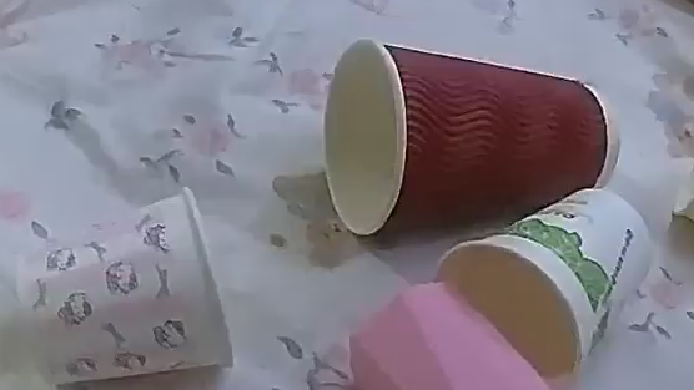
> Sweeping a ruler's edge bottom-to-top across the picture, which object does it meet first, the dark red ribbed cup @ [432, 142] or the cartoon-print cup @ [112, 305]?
The cartoon-print cup.
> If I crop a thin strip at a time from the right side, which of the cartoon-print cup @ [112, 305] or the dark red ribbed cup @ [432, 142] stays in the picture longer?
The cartoon-print cup.
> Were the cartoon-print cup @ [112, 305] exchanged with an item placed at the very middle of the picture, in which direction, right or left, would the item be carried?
Left.
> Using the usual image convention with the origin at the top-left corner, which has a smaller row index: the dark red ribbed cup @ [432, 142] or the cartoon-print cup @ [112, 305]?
The dark red ribbed cup.
